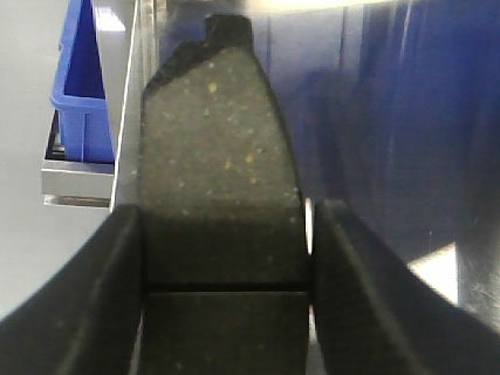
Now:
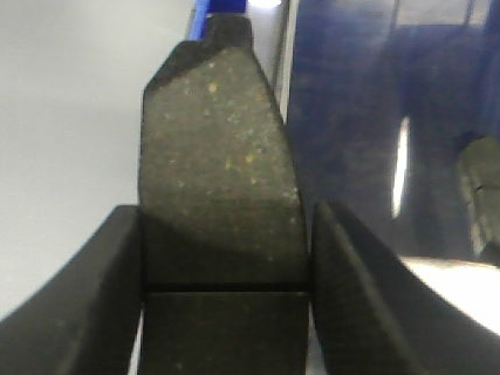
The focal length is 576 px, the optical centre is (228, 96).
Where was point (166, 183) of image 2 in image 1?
moved
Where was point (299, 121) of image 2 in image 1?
hidden
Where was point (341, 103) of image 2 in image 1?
hidden
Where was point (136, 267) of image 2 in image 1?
on the gripper
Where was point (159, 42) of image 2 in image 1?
[50, 74]
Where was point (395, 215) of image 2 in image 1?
hidden
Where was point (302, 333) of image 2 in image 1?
on the gripper
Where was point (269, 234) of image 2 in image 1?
moved
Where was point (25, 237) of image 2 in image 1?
out of view
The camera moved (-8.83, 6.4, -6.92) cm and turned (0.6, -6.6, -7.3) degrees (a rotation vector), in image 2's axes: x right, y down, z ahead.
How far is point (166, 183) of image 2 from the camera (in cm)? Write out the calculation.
Same point in image 1: it moved, so can't triangulate
Estimated depth: about 11.2 cm
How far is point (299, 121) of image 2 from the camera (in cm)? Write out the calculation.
Same point in image 1: hidden, so can't triangulate
Estimated depth: about 45.9 cm
